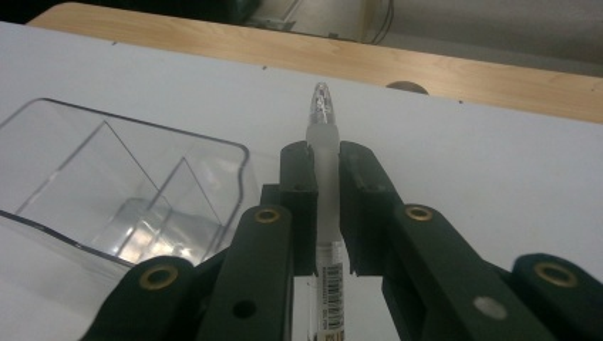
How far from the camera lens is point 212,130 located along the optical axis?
0.938ft

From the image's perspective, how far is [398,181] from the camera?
24.6cm

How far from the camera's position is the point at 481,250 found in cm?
21.0

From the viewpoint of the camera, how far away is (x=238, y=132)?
0.926ft

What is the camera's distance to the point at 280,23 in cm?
171.9

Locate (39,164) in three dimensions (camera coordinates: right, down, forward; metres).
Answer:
(-0.144, -0.003, 0.169)

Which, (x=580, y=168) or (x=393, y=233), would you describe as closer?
(x=393, y=233)

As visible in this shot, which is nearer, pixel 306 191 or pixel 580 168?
pixel 306 191

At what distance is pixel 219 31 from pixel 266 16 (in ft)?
4.955

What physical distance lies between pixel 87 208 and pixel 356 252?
23.7 cm

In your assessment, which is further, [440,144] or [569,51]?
[569,51]

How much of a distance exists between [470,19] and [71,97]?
1.959 metres

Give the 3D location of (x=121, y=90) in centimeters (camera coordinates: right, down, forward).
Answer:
(-19.0, -8.5, 32.5)

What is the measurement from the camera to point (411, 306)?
0.068 m

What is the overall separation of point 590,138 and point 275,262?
330 millimetres

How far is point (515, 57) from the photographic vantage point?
4.868ft

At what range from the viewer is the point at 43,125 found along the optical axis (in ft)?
0.546

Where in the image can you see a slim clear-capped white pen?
(323,134)
